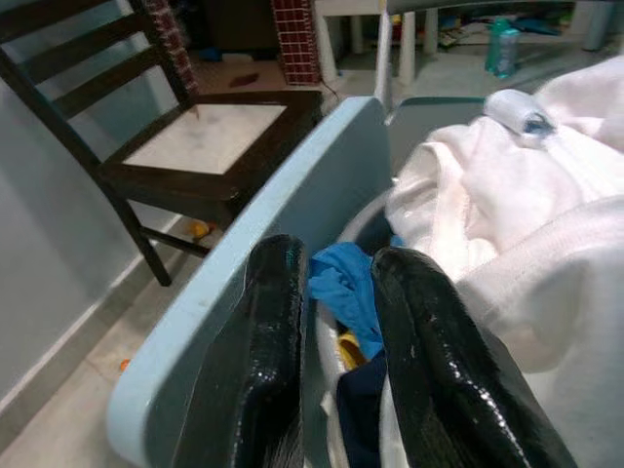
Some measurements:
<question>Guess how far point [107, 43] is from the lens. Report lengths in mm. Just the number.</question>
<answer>914</answer>
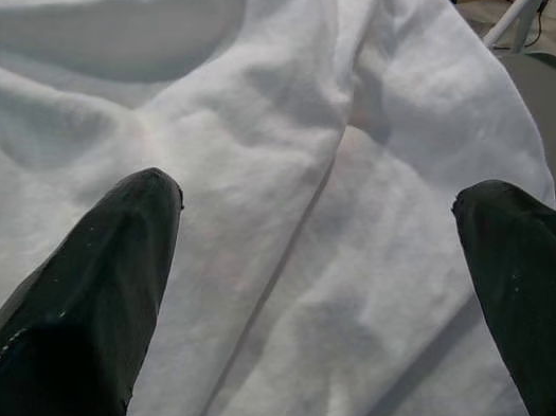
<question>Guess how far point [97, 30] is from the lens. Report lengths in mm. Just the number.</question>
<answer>140</answer>
